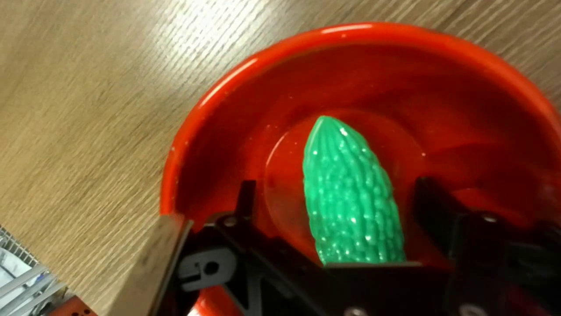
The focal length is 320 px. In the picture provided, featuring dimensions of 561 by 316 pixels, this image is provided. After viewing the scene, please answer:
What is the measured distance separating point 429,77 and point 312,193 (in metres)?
0.069

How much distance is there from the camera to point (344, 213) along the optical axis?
0.141m

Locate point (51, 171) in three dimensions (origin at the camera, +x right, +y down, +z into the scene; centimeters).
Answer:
(-14.9, 0.8, 20.9)

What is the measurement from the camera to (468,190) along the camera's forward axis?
14.4cm

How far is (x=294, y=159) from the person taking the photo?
16.6 cm

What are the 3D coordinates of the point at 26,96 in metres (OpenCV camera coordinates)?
(-0.156, -0.038, 0.196)

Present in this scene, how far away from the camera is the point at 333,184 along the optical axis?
0.471ft

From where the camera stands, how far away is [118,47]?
0.175m

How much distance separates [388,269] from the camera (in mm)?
95

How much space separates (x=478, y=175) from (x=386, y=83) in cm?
5.7

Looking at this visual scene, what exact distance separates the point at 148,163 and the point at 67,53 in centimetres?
7.6

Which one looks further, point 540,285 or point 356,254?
point 356,254

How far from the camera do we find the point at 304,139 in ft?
0.534

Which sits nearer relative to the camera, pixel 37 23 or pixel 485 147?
pixel 485 147

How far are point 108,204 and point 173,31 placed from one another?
11.8 centimetres

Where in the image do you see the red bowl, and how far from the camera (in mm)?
[372,33], 102 mm

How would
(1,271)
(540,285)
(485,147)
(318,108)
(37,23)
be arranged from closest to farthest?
(540,285) < (485,147) < (318,108) < (37,23) < (1,271)

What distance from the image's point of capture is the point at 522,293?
0.109m
